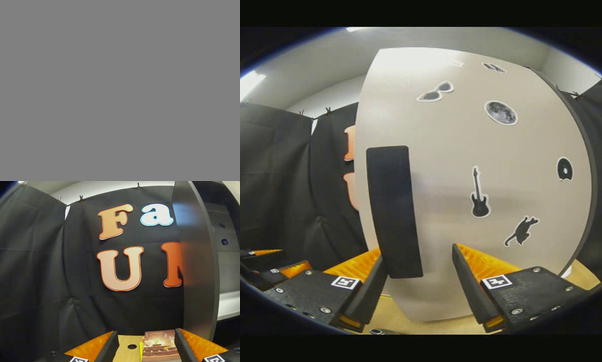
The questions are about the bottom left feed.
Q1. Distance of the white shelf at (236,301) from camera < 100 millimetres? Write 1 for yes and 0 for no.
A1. 0

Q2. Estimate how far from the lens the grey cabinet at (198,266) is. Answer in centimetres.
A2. 33.9 centimetres from the camera.

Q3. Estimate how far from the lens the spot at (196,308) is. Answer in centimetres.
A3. That's 35.6 centimetres.

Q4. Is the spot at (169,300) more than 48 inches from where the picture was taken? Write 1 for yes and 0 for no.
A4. 0

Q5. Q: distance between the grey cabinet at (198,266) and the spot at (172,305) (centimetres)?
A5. Just about 47.0 centimetres.

